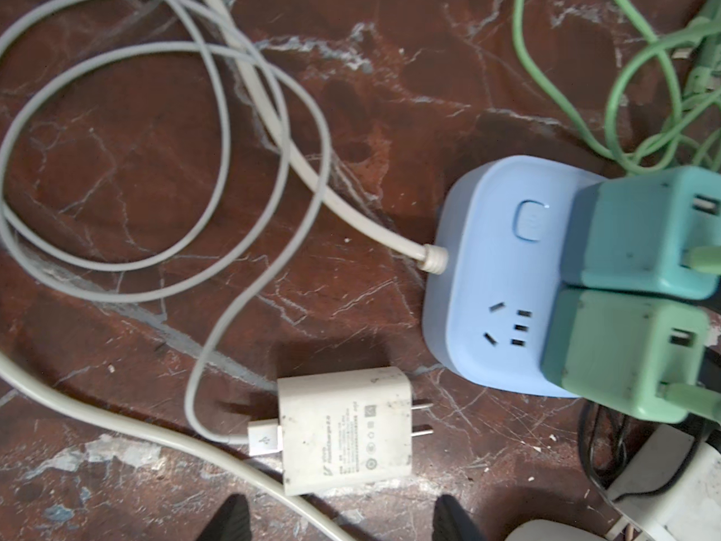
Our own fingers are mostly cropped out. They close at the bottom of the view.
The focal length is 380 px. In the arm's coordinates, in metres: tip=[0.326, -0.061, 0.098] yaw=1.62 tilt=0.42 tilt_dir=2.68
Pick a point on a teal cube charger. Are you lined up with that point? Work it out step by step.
Teal cube charger: at (640, 219)
Spot straight below the gripper: (304, 413)
Gap right in the image ≈ 0.117 m
Gap up in the image ≈ 0.074 m
Image right, in the arm's axes = (cos(yaw), sin(yaw)) = (cos(1.62), sin(1.62)) = (-0.049, 0.999)
Image up, in the arm's axes = (-sin(yaw), cos(yaw)) = (-0.999, -0.049)
Move = gap right × image right + gap up × image up = 0.117 × (-0.049, 0.999) + 0.074 × (-0.999, -0.049) = (-0.080, 0.113) m
Goal = tip + move = (0.326, -0.061) + (-0.080, 0.113) = (0.246, 0.052) m
Length of the move = √((-0.080)² + 0.113²) = 0.138 m
Lined up (within 0.02 m)? 0.138 ≥ 0.02, so no
